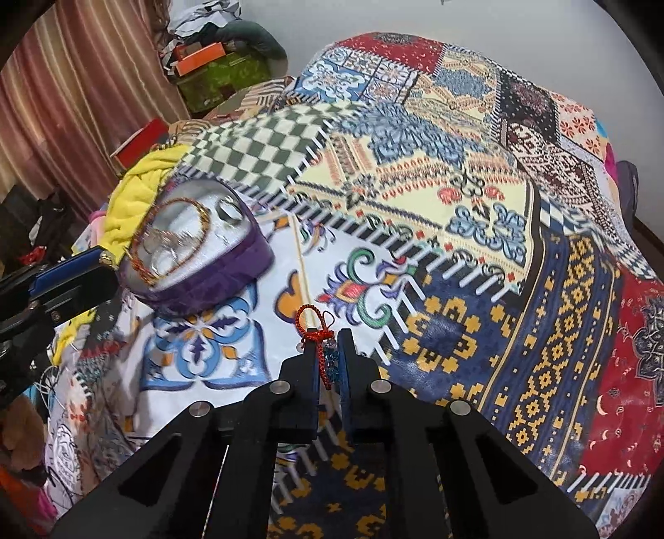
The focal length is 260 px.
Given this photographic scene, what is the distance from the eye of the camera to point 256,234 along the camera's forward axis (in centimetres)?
13.7

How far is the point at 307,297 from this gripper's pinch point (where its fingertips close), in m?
0.03

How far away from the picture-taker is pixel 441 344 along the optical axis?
4.82 inches

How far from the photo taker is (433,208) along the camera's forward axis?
13.8cm

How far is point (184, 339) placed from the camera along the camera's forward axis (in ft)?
0.46

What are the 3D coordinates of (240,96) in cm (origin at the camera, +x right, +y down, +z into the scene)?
(-34.9, -74.4, 84.6)

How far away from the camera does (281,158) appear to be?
7.86 inches

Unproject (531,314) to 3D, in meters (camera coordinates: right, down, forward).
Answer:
(0.115, 0.023, 0.106)

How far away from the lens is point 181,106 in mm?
1243

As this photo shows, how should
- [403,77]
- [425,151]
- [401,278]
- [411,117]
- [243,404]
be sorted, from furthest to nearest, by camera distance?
[403,77], [411,117], [425,151], [401,278], [243,404]

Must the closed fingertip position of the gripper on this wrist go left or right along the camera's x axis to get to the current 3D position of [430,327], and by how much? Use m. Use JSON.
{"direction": "right", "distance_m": 0.056}

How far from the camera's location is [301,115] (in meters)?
0.21

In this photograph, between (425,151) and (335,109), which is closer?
(425,151)

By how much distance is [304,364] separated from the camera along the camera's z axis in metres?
0.09

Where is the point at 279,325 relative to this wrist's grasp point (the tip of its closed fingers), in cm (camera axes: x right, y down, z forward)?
(-2.6, -0.8, 1.0)

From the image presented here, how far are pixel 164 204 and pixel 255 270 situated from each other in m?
0.10

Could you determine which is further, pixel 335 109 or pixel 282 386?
pixel 335 109

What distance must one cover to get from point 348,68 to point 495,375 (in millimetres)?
557

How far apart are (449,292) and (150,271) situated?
183mm

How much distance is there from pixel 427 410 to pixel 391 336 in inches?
2.47

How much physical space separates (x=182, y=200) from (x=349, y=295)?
0.14 metres

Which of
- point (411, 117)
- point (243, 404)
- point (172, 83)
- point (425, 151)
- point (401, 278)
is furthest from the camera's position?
point (172, 83)

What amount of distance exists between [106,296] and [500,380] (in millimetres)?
206

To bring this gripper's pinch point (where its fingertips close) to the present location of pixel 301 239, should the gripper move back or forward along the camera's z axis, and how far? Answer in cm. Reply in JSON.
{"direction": "forward", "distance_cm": 3.8}

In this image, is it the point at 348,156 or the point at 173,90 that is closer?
the point at 348,156

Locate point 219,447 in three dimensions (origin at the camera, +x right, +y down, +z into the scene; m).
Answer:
(-0.032, 0.054, 0.061)

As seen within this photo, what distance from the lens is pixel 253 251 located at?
13.6 cm
